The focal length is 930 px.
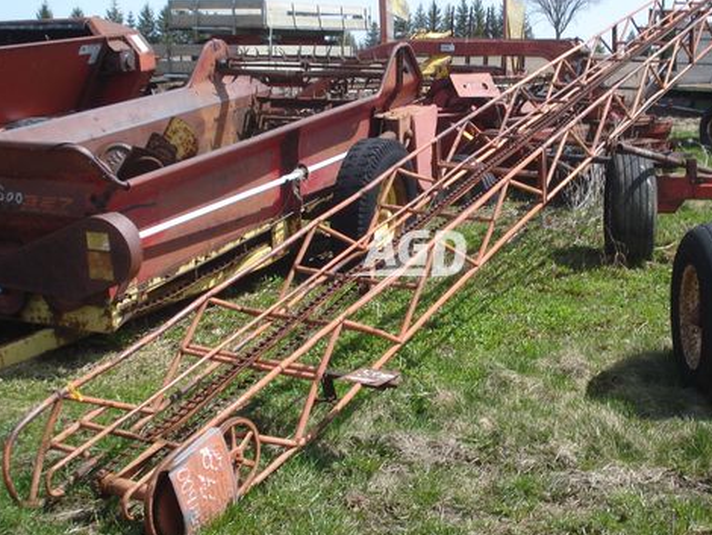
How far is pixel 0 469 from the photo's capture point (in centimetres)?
407

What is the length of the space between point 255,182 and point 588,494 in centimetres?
336

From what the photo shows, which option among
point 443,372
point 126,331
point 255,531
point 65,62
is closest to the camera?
point 255,531

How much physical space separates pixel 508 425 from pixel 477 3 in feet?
66.4

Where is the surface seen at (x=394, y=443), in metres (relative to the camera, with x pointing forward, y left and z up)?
(4.15, -0.17, -0.78)

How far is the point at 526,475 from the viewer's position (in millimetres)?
3858

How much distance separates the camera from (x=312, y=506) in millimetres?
3664

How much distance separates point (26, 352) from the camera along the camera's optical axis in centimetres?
525

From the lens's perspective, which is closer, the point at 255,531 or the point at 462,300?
the point at 255,531

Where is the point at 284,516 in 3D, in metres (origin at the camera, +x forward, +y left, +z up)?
(3.60, 0.28, -0.96)

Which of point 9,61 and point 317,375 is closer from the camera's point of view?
point 317,375

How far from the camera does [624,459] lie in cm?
394

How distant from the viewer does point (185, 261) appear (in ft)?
18.9

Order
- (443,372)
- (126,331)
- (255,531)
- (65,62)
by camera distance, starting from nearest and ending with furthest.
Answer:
1. (255,531)
2. (443,372)
3. (126,331)
4. (65,62)

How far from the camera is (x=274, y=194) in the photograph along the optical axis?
6466mm

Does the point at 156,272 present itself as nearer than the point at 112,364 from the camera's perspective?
No

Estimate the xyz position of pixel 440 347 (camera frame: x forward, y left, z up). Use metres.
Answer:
(5.36, -0.49, -0.46)

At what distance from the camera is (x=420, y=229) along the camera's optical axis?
5.54 meters

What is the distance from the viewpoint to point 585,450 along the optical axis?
4023mm

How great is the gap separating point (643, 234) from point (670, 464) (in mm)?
3072

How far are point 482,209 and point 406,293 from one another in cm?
221

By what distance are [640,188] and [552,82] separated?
1.65m

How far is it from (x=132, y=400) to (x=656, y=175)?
13.3 feet
